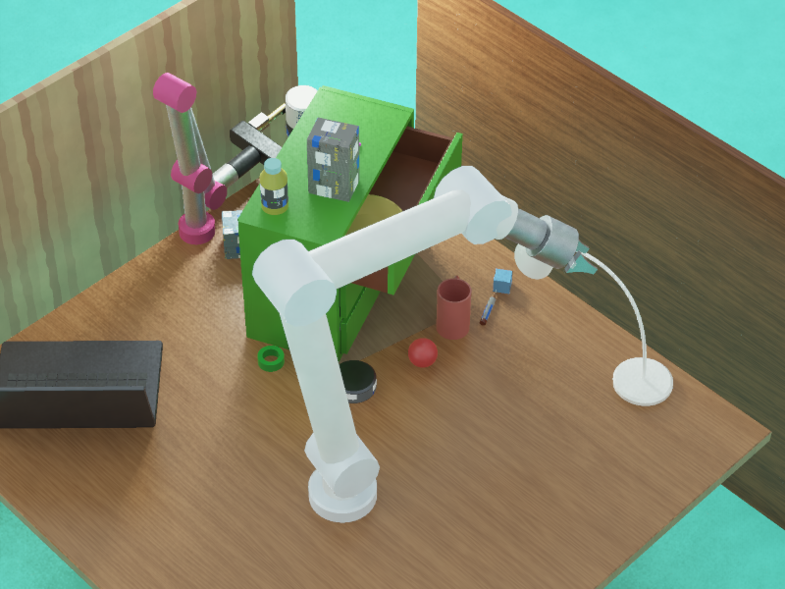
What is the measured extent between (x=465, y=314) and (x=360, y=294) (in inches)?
8.11

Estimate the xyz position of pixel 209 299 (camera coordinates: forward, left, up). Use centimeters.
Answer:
(377.6, 36.2, -1.1)

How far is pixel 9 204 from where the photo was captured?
145.22 inches

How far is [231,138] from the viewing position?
399.7 centimetres

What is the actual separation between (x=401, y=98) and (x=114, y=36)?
837mm

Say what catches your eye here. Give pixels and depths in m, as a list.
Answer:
- box (333, 159): 3.447 m
- mug (453, 308): 3.642 m

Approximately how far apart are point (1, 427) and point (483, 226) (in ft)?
3.27

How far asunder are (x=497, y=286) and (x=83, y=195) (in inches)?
33.52

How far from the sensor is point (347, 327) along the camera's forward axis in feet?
11.86

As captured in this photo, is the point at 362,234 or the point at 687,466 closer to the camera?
the point at 362,234

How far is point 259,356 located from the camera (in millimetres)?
3649

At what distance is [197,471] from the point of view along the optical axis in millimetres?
3482

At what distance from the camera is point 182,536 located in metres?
3.38

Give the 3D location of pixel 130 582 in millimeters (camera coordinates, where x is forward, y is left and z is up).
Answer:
(3315, 456, -500)

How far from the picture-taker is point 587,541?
3.38 meters

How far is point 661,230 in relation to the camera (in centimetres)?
391.3

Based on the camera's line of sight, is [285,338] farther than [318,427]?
Yes
